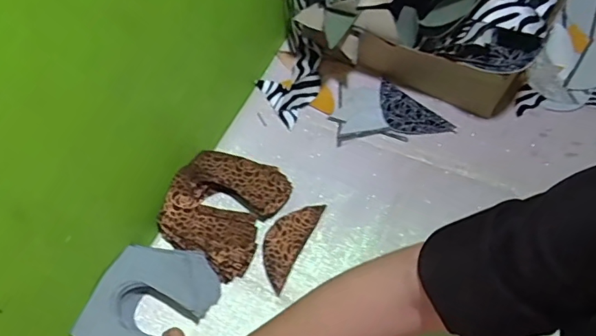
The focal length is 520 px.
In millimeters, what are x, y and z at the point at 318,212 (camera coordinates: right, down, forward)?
(28, 58, 680)

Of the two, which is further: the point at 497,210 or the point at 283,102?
the point at 283,102

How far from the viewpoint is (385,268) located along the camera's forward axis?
416 millimetres

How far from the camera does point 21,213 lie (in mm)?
461

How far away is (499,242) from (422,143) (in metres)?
0.40

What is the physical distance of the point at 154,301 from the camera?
648mm

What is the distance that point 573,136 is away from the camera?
2.335ft

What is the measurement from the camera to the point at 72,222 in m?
0.54

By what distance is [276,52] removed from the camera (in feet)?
2.78

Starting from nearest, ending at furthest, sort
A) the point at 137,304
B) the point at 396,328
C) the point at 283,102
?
the point at 396,328
the point at 137,304
the point at 283,102

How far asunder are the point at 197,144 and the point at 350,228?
0.25m

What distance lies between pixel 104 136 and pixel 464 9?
44.6cm

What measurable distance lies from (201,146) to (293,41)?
235mm

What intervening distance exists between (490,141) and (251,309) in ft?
1.30

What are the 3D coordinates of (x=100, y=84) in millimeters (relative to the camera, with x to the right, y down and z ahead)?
(-213, -90, 557)

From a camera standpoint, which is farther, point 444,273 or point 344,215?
point 344,215

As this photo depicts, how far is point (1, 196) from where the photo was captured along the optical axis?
43.2 cm

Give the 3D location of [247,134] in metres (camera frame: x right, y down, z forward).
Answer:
(-0.075, -0.050, 0.770)

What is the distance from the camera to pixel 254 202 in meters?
0.69

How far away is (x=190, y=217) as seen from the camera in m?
0.67

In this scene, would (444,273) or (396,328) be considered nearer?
(444,273)

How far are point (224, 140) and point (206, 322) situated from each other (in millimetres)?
266

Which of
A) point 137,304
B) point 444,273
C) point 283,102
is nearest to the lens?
point 444,273
